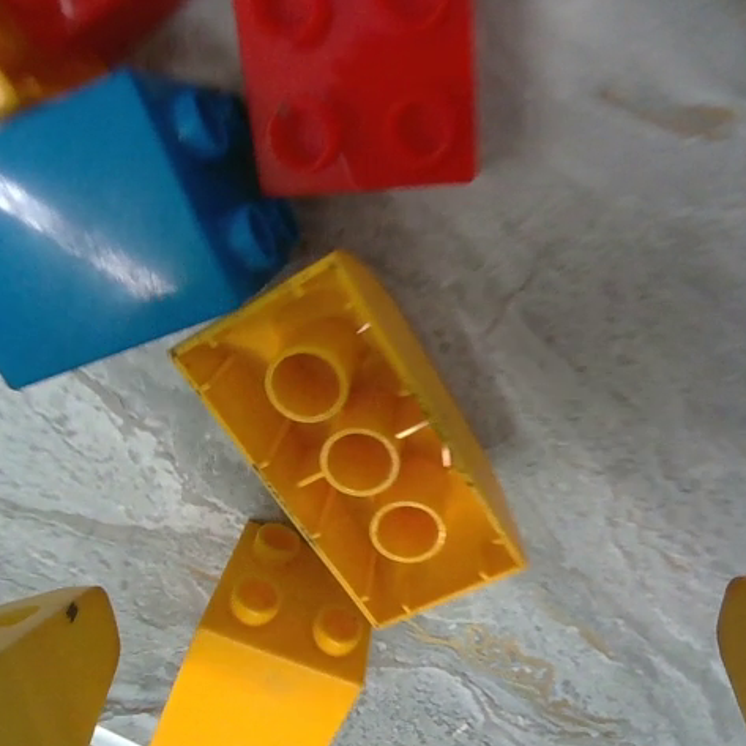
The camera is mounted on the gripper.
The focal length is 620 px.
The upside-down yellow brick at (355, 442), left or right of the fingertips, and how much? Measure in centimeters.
1.1 left
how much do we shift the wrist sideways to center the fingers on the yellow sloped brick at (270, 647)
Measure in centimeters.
2.6 left
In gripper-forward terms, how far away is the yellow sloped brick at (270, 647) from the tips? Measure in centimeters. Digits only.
0.8
